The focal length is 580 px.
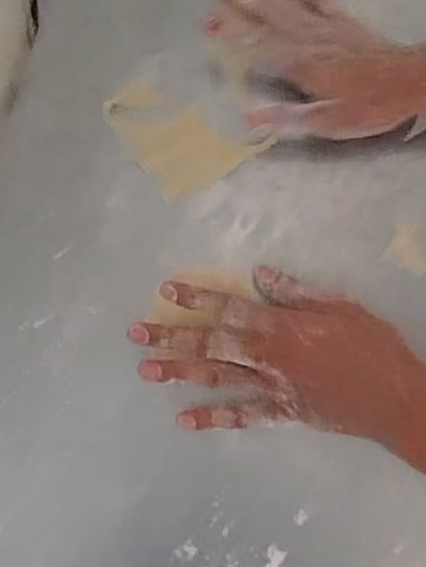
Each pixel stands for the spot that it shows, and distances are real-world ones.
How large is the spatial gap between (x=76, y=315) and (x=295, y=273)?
0.165m

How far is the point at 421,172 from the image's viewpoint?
1.445 feet

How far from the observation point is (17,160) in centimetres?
44.1

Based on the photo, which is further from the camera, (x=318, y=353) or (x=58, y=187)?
(x=58, y=187)

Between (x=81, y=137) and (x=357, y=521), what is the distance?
1.125 ft

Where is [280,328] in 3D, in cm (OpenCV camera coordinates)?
(4.4, 2.7, 38.5)

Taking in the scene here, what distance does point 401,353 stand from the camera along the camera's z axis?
374 mm

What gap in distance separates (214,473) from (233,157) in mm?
232

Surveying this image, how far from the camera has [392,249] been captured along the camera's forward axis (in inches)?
17.06

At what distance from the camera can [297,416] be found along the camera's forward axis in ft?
1.288

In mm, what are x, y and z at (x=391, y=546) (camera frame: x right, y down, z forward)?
(117, 168, 405)

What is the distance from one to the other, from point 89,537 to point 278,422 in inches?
5.88

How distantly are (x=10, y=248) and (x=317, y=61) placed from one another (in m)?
0.267

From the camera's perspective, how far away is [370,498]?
41.6cm

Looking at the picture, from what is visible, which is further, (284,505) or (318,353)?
(284,505)

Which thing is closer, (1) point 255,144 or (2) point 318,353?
(2) point 318,353

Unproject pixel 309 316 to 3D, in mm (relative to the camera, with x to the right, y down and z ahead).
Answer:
(64, 19, 387)

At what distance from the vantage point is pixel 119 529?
419 millimetres

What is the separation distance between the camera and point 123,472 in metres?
0.429

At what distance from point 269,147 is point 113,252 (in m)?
0.147

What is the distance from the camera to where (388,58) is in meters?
0.404
